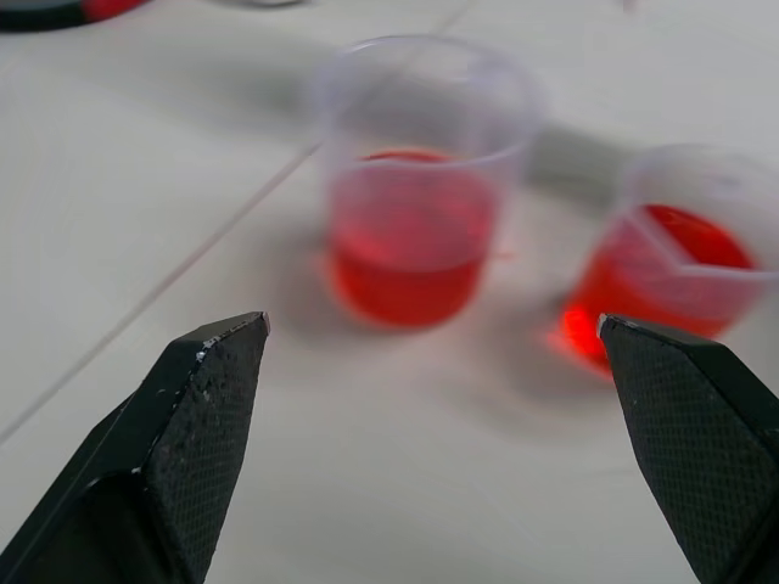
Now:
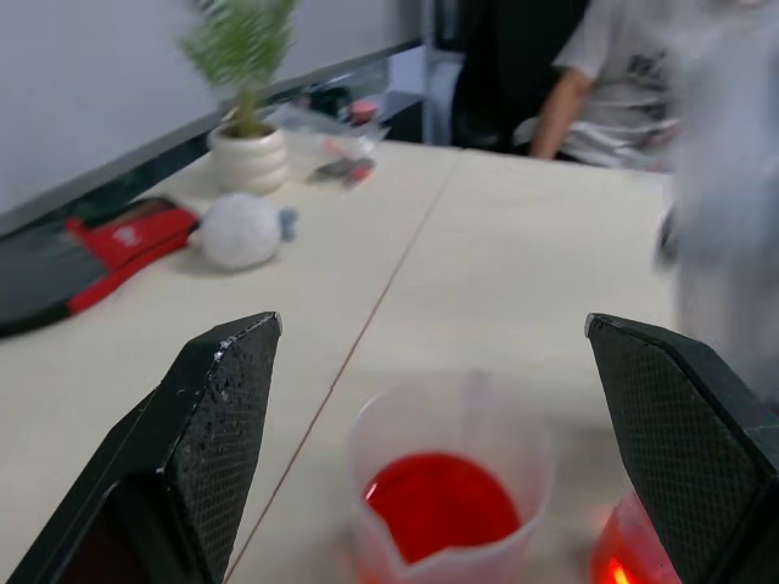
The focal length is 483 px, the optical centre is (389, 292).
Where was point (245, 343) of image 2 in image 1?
on the gripper
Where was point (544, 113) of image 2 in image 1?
out of view
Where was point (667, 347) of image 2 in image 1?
on the gripper
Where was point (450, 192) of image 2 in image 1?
out of view
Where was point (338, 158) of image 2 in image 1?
out of view
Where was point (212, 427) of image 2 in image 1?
on the gripper
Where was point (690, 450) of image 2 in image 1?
on the gripper
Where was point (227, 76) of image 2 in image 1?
out of view
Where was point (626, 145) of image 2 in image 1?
out of view
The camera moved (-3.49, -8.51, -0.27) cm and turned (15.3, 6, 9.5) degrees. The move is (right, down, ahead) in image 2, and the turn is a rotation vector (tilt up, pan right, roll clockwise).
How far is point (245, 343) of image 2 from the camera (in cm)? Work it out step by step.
Same point in image 1: it moves with the camera, so can't triangulate
Depth by eye ≈ 8.2 cm
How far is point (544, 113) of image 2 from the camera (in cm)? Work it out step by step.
Same point in image 1: out of view, so can't triangulate
Depth by eye ≈ 110.0 cm
